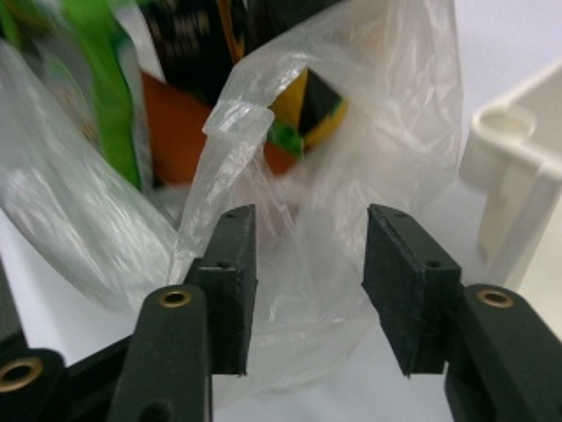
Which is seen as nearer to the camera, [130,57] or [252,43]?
[130,57]

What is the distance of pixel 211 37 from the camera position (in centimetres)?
21.3

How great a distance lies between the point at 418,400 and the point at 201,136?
5.69 inches

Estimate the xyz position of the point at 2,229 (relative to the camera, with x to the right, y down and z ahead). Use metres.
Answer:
(-0.173, 0.011, 0.235)

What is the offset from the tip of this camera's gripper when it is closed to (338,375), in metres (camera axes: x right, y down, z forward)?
(0.014, 0.059, 0.039)

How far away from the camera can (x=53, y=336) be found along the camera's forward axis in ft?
0.596

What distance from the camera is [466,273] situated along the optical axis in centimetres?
17.7

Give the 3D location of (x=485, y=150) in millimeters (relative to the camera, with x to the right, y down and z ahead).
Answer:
(67, -20, 124)

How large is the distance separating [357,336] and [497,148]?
91 millimetres

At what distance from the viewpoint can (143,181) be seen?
161 mm

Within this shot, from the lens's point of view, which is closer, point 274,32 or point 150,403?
point 150,403

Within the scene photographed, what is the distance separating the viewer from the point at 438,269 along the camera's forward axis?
7.1 centimetres

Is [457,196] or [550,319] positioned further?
[457,196]

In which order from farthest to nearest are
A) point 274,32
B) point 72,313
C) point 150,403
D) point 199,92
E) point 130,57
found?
point 199,92 > point 72,313 > point 274,32 > point 130,57 > point 150,403

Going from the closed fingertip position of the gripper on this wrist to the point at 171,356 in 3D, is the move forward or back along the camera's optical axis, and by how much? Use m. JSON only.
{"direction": "back", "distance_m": 0.057}

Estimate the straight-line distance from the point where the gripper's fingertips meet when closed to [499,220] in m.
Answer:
0.081

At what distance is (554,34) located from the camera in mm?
313

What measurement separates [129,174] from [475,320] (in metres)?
0.136

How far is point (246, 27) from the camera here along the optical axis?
166 millimetres

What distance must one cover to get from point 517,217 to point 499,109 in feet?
0.121

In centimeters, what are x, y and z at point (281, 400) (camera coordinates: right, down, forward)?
(0.0, 7.4, 14.9)

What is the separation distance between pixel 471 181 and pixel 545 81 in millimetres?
46

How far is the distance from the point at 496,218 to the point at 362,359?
77 millimetres

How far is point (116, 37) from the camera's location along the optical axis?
0.397 ft

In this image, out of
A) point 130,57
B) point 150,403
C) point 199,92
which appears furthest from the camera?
point 199,92

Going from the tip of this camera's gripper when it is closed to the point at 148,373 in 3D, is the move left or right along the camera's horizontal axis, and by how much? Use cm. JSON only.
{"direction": "left", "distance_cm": 2.7}

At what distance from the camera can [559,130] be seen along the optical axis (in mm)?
177
